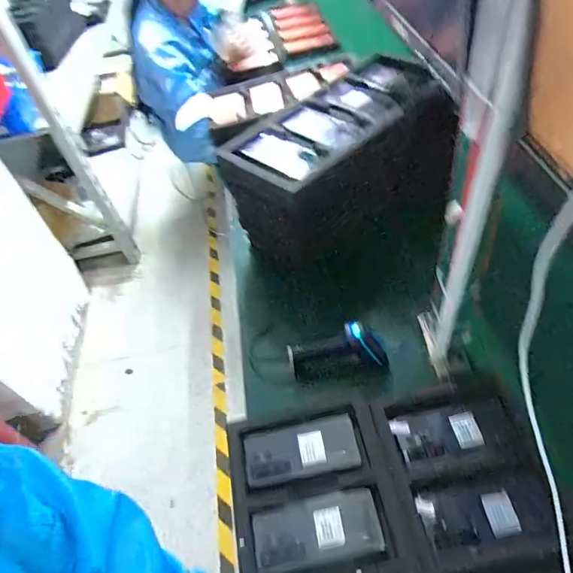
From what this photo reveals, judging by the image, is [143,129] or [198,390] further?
[143,129]

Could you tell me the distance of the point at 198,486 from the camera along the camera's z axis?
145.6 cm

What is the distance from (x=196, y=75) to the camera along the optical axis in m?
1.533

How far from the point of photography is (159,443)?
1.550 metres

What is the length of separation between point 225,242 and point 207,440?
35.44 inches

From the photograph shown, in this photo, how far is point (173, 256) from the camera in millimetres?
2062

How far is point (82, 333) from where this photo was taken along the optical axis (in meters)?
1.805

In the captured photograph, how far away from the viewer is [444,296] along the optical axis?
683 mm

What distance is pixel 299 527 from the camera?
2.043 ft

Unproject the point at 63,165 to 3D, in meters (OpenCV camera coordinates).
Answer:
(-1.069, -0.578, 2.197)

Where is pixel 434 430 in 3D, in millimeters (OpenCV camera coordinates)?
(227, 221, 705)

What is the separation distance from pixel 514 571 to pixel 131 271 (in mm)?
1836

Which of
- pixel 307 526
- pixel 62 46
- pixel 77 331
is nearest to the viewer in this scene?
pixel 307 526

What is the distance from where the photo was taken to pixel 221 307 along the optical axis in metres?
1.923

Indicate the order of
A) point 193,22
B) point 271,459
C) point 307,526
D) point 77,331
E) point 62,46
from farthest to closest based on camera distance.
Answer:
1. point 62,46
2. point 77,331
3. point 193,22
4. point 271,459
5. point 307,526

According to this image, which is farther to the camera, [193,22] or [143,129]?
[143,129]

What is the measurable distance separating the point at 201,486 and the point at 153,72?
1433mm

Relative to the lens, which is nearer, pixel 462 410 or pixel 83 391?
pixel 462 410

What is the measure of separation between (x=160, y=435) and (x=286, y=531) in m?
1.057

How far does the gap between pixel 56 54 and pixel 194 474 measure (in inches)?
73.50

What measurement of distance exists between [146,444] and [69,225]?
3.261 ft

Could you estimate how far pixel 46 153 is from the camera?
6.867 feet

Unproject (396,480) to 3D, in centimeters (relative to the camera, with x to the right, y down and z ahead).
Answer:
(15.8, 27.8, 65.7)
